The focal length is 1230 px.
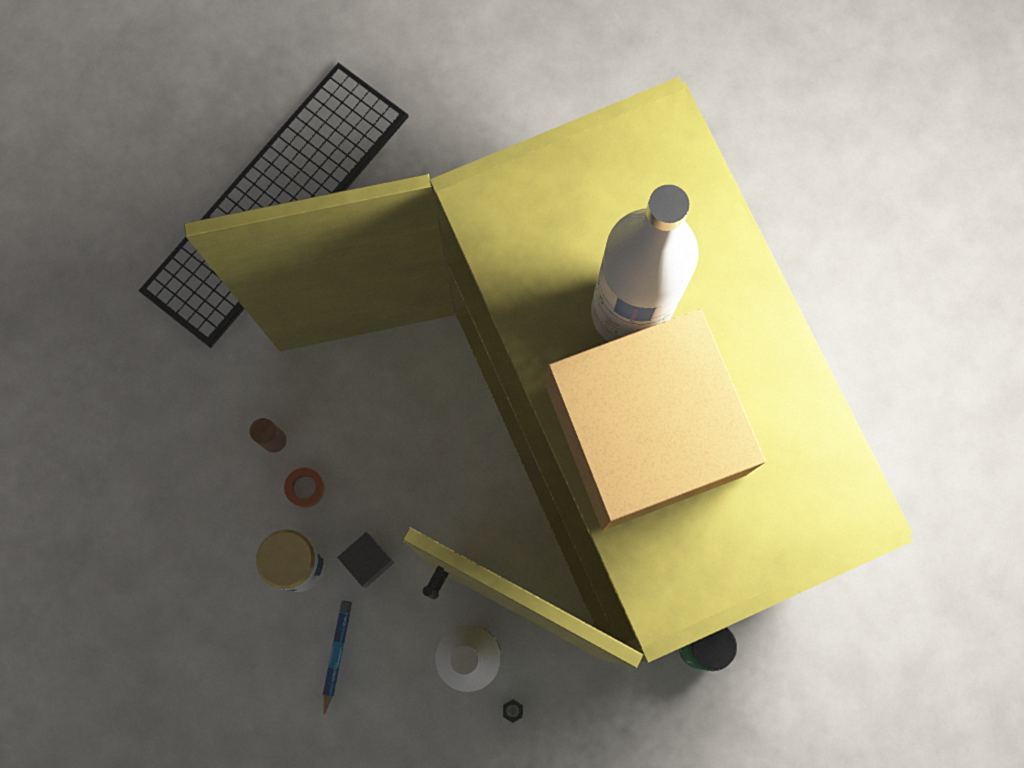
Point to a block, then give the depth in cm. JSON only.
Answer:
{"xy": [365, 560], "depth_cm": 159.5}

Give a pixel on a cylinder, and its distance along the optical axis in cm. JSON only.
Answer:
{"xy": [268, 435], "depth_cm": 159.7}

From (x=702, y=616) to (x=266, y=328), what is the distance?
718 mm

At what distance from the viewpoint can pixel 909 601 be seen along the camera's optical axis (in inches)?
64.31

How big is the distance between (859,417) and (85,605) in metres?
1.07

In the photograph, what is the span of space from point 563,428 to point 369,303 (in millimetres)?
490

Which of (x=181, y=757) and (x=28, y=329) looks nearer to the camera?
(x=181, y=757)

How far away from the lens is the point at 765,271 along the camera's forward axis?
1202mm

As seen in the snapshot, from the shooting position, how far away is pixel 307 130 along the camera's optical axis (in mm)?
1749

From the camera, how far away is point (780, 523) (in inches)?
45.39

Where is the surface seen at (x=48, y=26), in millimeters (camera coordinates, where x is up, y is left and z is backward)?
(522, 677, -1799)

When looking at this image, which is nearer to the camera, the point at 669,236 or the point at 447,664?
the point at 669,236

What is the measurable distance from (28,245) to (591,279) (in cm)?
93.0

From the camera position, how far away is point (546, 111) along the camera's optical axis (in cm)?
177.3

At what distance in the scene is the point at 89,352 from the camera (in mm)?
1701

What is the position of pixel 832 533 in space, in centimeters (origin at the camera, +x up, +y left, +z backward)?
(-14.0, -29.9, -115.1)

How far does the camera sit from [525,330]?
46.86 inches

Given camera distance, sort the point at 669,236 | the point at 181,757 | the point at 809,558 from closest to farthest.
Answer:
the point at 669,236 → the point at 809,558 → the point at 181,757

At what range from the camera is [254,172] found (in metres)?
1.74
